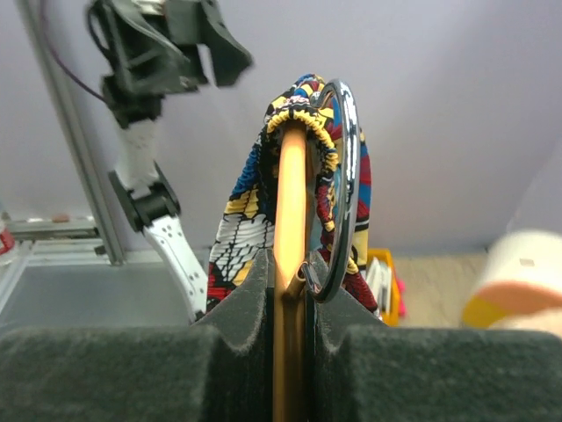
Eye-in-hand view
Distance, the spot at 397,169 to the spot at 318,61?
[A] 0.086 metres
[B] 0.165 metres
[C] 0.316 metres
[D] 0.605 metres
[C] 0.316 metres
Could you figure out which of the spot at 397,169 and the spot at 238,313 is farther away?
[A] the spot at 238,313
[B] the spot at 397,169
[B] the spot at 397,169
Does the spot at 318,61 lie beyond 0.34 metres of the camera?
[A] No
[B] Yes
[B] Yes
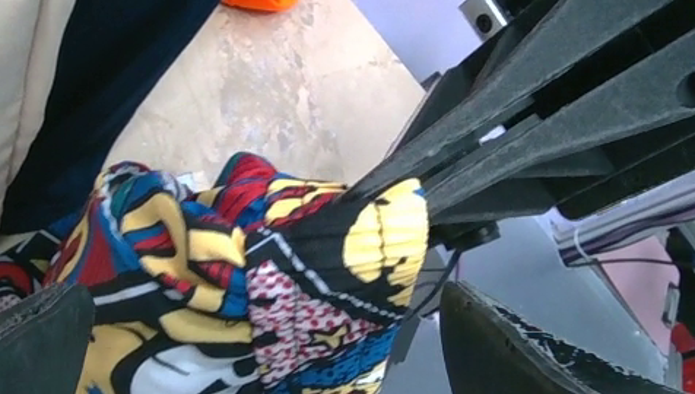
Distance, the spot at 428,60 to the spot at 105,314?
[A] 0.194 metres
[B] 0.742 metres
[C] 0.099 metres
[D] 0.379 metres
[B] 0.742 metres
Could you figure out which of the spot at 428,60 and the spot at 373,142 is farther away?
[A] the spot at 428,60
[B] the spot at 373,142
[A] the spot at 428,60
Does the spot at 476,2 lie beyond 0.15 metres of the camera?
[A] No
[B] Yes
[B] Yes
